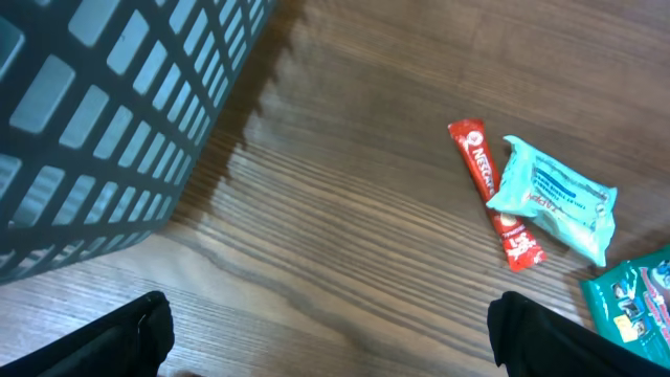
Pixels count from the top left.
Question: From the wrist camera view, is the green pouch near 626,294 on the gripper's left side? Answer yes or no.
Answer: no

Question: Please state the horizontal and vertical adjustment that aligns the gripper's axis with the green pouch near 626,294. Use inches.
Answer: right 10.6 in; down 6.0 in

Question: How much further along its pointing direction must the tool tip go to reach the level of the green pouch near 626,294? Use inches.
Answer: about 6.6 in

